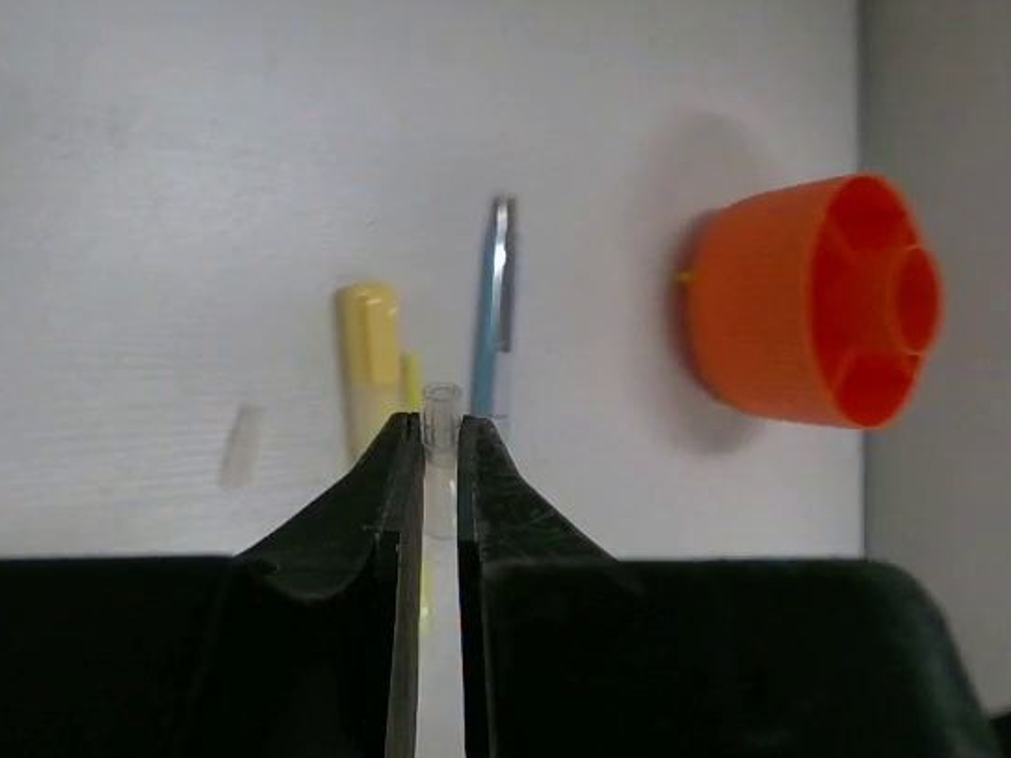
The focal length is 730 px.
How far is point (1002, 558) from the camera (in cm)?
59.9
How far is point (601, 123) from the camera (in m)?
0.421
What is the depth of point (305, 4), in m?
0.313
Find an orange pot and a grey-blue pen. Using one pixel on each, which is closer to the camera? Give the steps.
Orange pot: pixel (814, 288), depth ~ 41.6 cm
Grey-blue pen: pixel (497, 283), depth ~ 37.0 cm
Depths: 37.0 < 41.6
Closer to the camera: grey-blue pen
